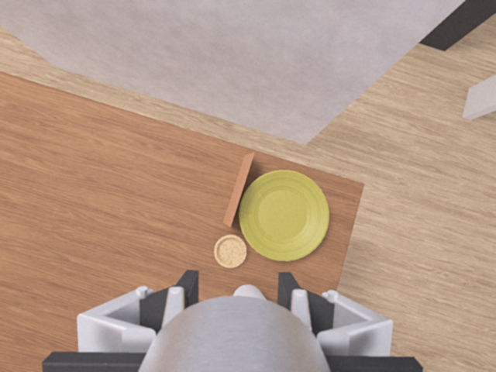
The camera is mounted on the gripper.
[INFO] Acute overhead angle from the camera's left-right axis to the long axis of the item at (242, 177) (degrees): 72
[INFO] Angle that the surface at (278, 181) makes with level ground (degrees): 30
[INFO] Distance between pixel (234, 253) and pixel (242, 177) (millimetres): 153
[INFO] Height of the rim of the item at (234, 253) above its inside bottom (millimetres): 8
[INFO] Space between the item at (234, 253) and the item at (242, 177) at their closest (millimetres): 18
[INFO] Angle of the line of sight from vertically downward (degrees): 5
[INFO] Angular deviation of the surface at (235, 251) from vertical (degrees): 90
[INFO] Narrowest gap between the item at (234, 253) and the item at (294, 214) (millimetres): 15
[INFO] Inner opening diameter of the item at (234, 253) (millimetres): 54
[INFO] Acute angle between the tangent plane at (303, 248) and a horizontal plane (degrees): 32
